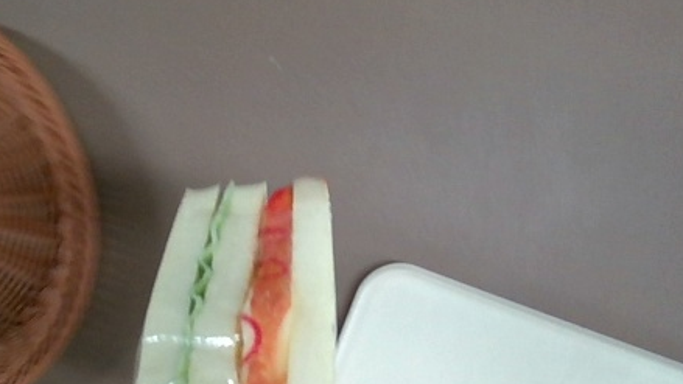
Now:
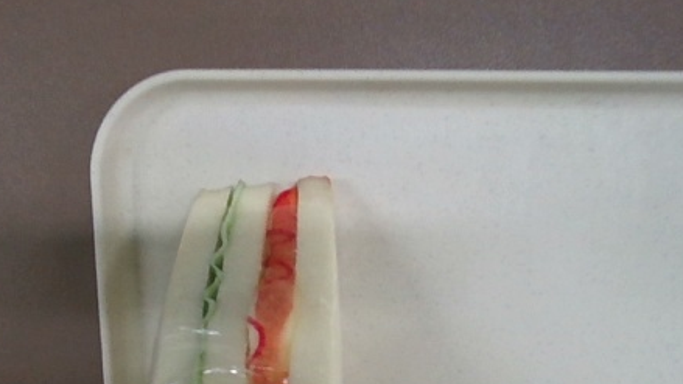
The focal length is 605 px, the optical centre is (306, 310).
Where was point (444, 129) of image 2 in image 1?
[506, 321]
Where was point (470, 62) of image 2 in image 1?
[525, 298]
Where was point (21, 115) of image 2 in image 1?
hidden
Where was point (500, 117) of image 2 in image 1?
[529, 323]
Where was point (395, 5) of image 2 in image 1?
[505, 266]
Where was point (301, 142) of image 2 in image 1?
[447, 306]
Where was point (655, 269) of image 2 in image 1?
out of view
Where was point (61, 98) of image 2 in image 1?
[349, 249]
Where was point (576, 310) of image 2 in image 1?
out of view
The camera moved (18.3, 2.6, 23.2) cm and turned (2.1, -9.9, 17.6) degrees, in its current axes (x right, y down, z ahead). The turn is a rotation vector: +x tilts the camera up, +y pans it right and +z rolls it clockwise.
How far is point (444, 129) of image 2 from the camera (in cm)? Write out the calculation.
Match in image 1: (506, 321)
Lens distortion: small
With the camera's turn undone = (506, 321) rotated by (-2.1, 9.9, -17.6) degrees = (625, 262)
Disparity in x = 625 - 444 = 181 px
Pixels from centre = 625 - 306 = 319 px
Depth = (focal length * move right - pixels from centre * move ahead) / disparity = (605 * 18.3 - 319 * 23.2) / 181 = (11071.5 - 7400.8) / 181 = 3670.7 / 181 = 20.3 cm
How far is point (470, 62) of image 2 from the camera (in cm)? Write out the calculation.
Match in image 1: (525, 298)
Lens distortion: small
With the camera's turn undone = (525, 298) rotated by (-2.1, 9.9, -17.6) degrees = (638, 232)
Disparity in y = 232 - 62 = 170 px
Pixels from centre = 232 - 310 = -78 px
Depth = (focal length * move down - pixels from centre * move ahead) / disparity = (605 * 2.6 - (-78) * 23.2) / 170 = (1573 - (-1809.6)) / 170 = 3382.6 / 170 = 19.9 cm
